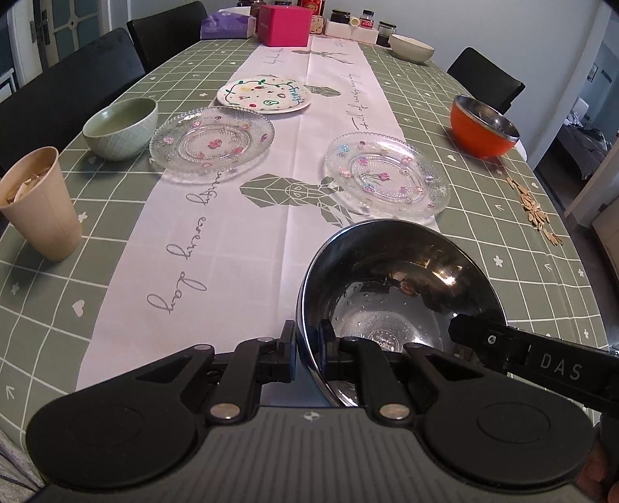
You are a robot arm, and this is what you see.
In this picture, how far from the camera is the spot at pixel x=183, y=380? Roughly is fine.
Approx. 7 cm.
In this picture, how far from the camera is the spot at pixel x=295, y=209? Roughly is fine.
Approx. 27 cm.
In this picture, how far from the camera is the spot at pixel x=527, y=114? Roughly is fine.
Approx. 101 cm.
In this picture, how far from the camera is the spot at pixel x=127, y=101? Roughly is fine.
Approx. 28 cm.
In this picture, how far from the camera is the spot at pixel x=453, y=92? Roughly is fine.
Approx. 61 cm.
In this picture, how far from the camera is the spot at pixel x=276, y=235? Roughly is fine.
Approx. 25 cm.
